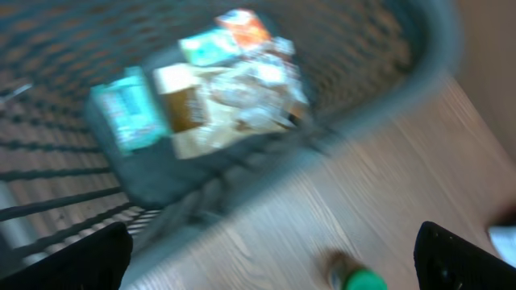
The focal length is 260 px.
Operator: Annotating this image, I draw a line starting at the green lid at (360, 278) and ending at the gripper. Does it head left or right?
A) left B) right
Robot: A
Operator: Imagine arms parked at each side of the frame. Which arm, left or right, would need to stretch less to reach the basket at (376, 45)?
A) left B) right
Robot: B
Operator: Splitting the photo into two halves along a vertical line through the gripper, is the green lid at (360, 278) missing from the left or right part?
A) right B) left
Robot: B
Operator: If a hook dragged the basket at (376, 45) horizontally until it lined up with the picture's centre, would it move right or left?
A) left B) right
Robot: A
